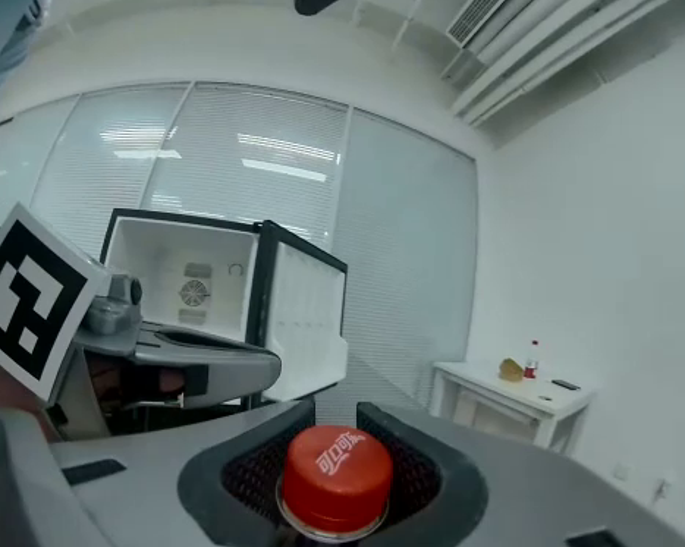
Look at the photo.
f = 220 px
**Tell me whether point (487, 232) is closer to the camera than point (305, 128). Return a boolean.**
False

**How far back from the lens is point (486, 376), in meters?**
About 1.03m

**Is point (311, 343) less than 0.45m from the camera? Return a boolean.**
False

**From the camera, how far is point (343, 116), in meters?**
About 1.32m

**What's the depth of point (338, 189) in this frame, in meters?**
About 1.25m

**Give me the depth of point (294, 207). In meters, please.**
About 1.18m

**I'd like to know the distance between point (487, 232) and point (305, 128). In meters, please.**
About 1.46m

